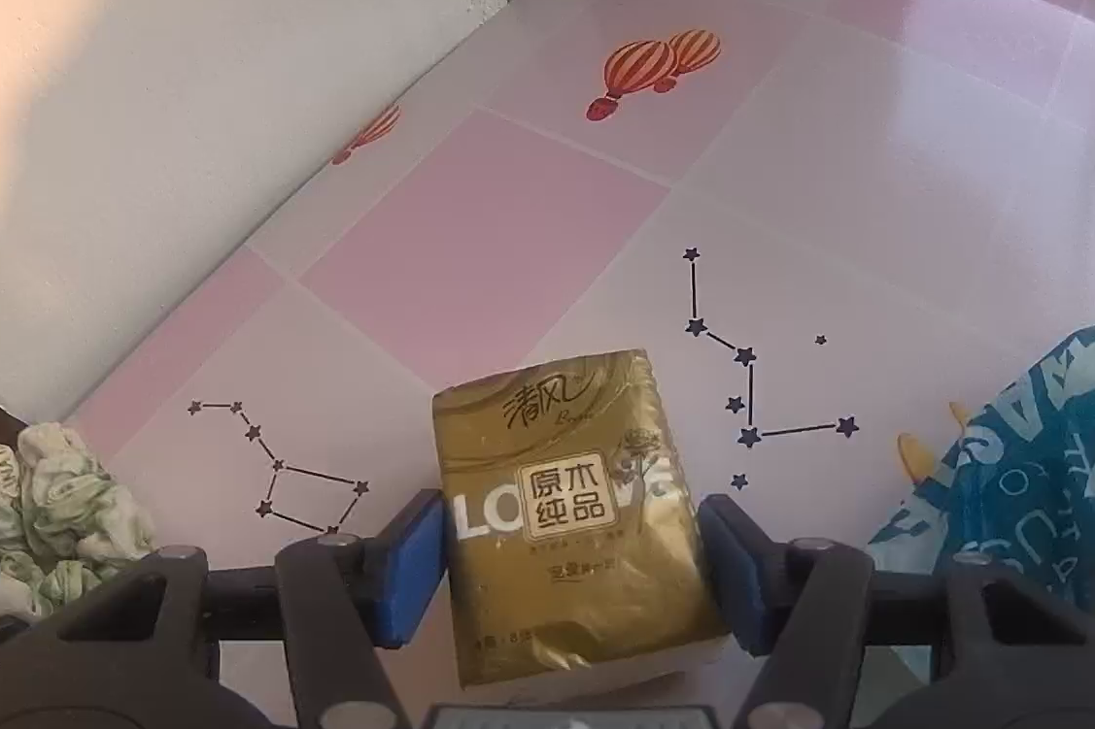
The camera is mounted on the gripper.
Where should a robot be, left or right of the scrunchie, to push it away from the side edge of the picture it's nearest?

left

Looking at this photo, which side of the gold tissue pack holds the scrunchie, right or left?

left

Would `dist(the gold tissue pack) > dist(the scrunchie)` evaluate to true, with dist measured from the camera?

no

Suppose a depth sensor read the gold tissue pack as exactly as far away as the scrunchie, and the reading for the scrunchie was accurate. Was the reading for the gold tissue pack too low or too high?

too high

